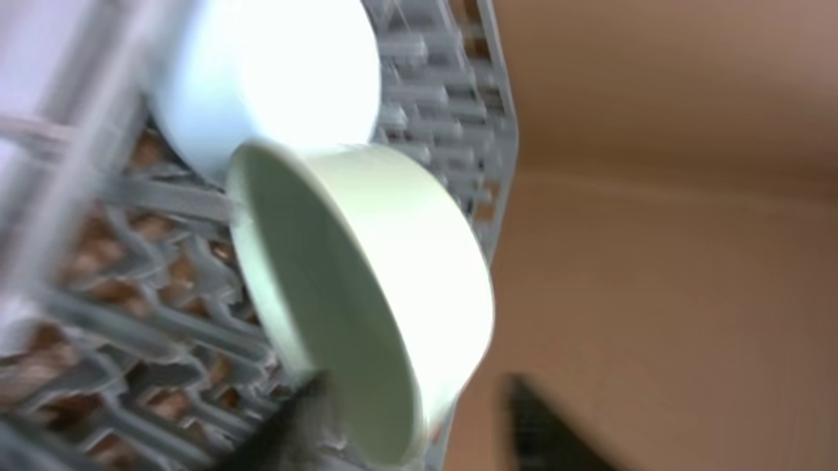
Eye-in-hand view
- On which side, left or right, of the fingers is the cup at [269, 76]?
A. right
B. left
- B. left
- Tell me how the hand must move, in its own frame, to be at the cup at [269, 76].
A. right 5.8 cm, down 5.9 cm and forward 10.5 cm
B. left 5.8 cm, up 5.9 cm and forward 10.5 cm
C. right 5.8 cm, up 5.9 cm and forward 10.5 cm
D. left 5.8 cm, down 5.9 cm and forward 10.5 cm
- B. left 5.8 cm, up 5.9 cm and forward 10.5 cm
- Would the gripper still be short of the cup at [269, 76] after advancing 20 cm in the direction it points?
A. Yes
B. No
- B. No
